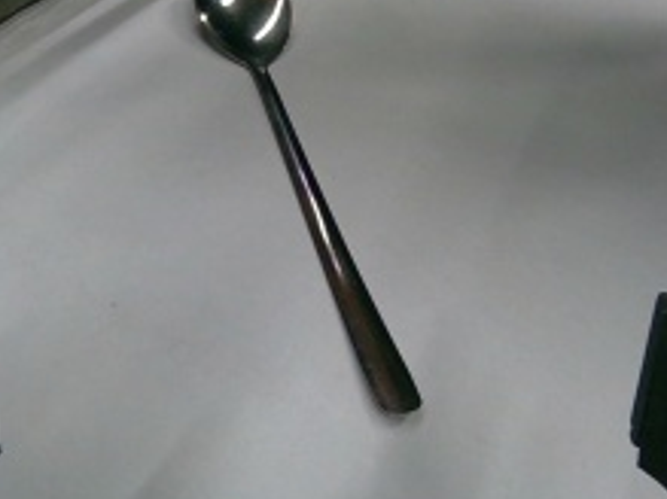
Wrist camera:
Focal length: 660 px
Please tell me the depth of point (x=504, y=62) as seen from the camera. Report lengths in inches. about 10.3 inches
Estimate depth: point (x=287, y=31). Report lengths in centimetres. about 23.6 centimetres
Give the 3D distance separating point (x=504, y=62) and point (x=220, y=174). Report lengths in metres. about 0.129 metres
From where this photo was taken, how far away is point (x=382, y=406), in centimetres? about 15.1 centimetres
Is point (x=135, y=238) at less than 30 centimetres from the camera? yes
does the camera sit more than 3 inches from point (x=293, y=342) yes
